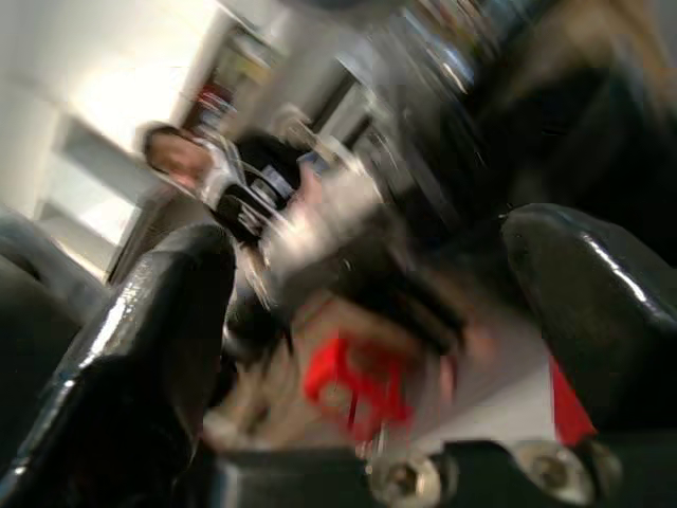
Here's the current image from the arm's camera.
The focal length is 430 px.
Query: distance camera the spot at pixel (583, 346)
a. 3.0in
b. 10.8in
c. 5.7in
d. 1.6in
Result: a.
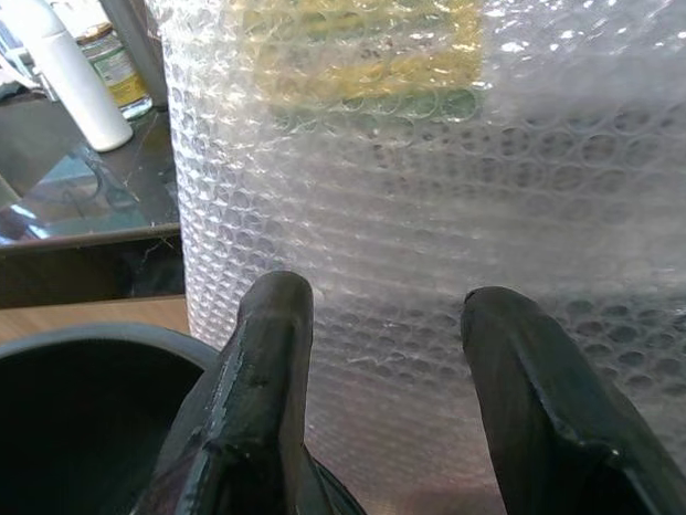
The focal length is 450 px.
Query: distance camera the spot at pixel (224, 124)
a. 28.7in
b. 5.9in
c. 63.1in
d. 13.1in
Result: b.
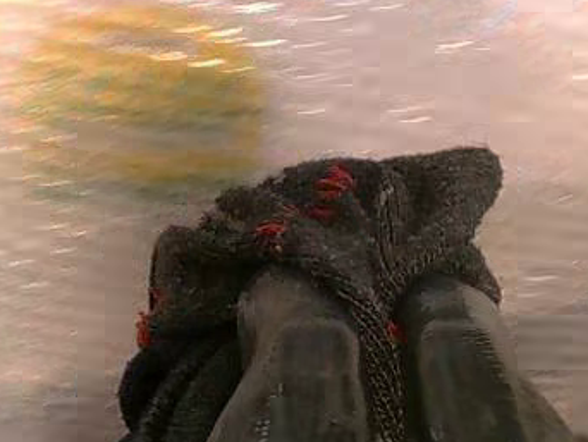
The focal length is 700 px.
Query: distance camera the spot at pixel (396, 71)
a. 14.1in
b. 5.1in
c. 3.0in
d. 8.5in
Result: d.
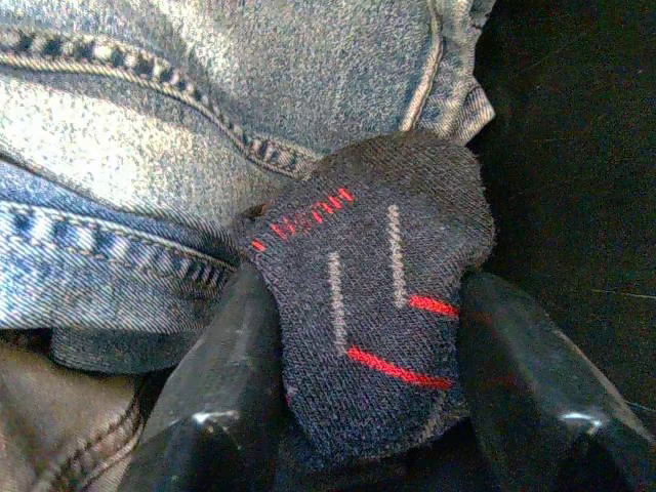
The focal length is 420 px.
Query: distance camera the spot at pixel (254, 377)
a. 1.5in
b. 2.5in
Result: b.
